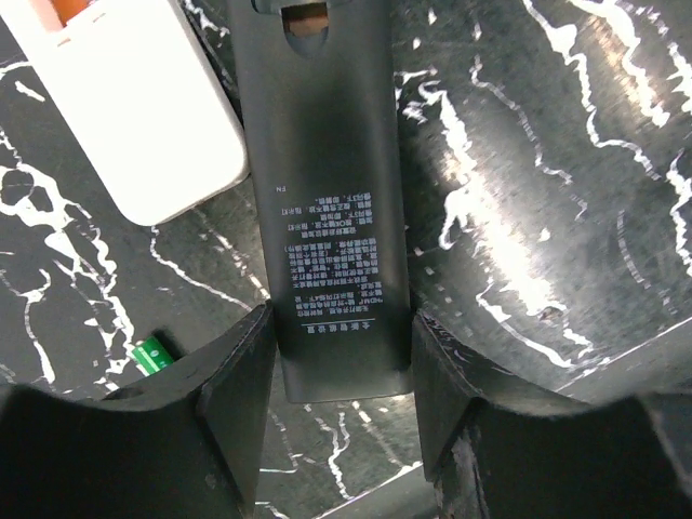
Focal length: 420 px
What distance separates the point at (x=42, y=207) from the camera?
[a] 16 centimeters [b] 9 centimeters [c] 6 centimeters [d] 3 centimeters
[a]
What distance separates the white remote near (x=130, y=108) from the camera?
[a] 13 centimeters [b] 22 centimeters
[a]
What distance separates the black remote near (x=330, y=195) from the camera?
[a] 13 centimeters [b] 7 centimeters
[a]
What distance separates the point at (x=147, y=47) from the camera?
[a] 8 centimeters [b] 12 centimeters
[b]
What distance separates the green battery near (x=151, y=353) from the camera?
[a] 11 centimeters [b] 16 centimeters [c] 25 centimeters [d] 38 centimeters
[b]
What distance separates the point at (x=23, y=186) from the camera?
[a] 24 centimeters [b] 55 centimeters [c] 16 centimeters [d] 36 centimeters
[c]
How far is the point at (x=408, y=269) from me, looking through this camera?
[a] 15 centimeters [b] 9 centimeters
[a]
